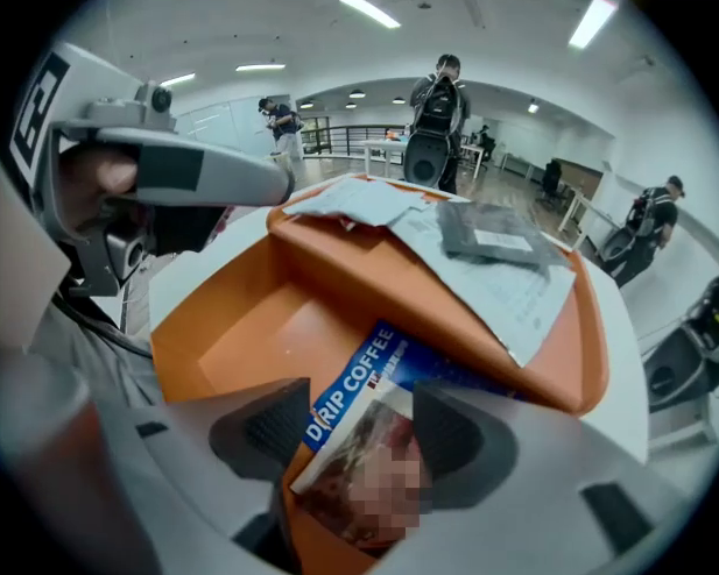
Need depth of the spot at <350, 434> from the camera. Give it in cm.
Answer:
I'd say 8.5 centimetres.
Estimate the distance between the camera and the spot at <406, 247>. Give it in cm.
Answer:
Around 10.4 centimetres.
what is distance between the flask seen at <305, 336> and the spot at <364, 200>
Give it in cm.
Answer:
I don't see a flask.
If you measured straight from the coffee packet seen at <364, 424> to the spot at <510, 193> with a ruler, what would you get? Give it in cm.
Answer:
~461.9 centimetres
